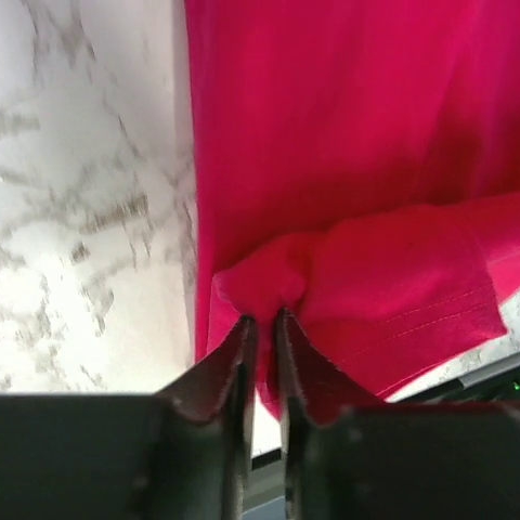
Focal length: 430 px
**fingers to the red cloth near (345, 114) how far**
7.6 cm

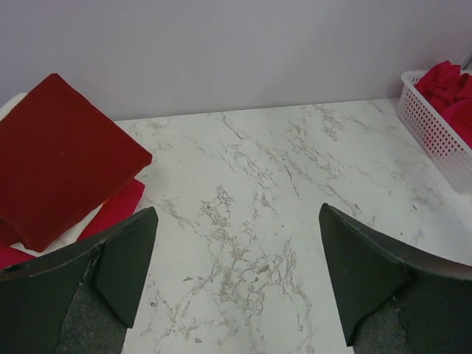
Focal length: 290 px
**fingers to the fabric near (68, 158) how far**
35.3 cm

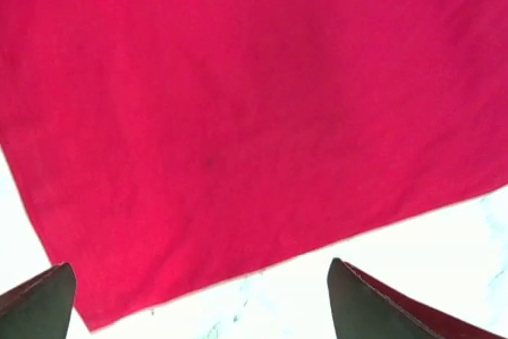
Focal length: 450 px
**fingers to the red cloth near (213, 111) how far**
21.7 cm

